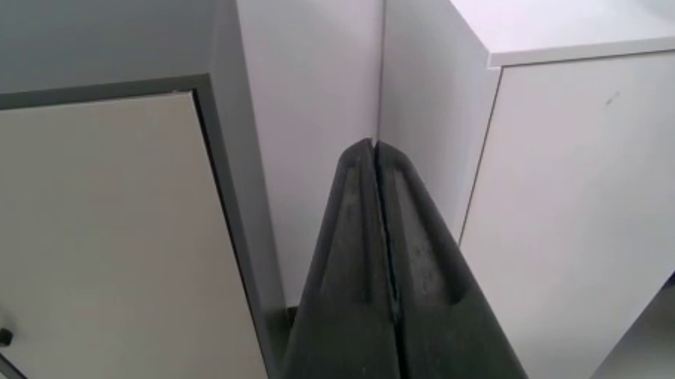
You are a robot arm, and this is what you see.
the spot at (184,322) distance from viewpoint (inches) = 19.3
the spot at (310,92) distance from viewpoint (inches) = 26.0
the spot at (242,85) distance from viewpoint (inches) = 21.1
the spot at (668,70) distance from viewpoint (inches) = 13.4
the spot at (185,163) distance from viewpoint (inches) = 13.7
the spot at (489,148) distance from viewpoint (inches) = 14.6
